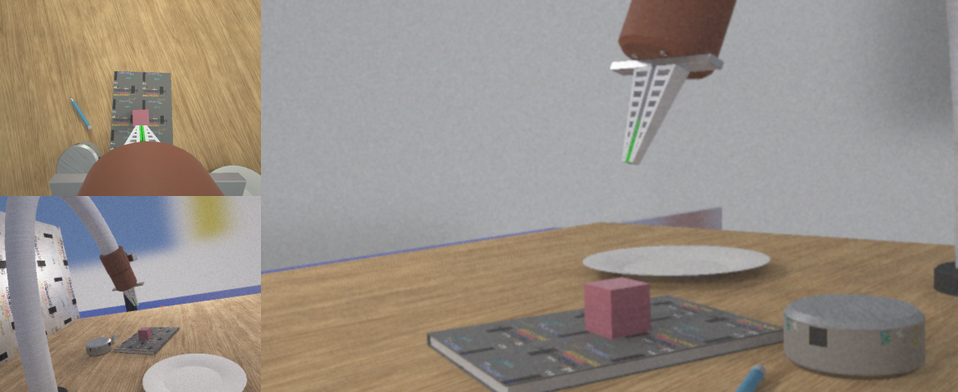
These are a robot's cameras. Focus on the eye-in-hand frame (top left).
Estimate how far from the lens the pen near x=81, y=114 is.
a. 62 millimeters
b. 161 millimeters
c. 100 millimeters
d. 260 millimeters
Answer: d.
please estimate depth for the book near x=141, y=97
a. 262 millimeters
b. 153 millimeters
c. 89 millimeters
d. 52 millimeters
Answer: a.
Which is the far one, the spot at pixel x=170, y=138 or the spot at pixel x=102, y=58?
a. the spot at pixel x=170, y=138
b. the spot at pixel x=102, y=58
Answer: b.
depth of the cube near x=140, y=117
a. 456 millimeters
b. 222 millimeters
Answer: b.
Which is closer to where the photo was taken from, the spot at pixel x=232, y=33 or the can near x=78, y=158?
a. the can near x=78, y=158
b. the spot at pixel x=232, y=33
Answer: a.
